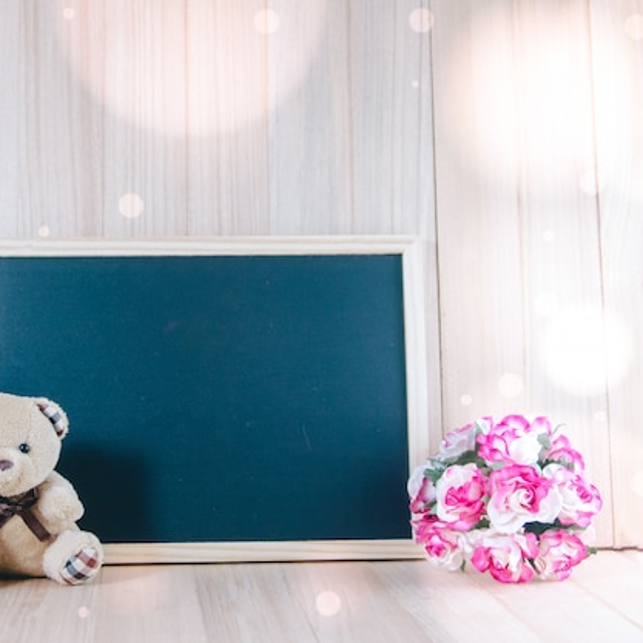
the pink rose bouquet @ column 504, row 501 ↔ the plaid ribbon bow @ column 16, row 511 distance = 296 mm
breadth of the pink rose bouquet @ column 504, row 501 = 118 mm
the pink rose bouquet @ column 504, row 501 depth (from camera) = 796 mm
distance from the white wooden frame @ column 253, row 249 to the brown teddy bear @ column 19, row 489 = 220 mm
